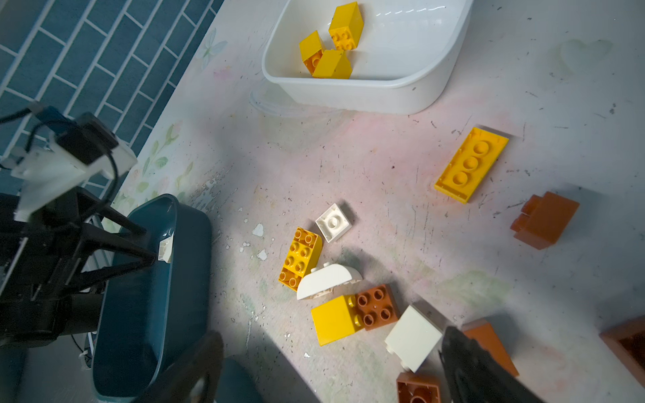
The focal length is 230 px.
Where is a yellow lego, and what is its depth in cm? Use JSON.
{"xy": [478, 153], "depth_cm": 21.3}
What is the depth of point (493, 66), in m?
0.237
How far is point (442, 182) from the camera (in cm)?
22.0
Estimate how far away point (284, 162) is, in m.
0.336
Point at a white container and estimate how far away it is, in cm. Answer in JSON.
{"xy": [404, 56], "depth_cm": 28.5}
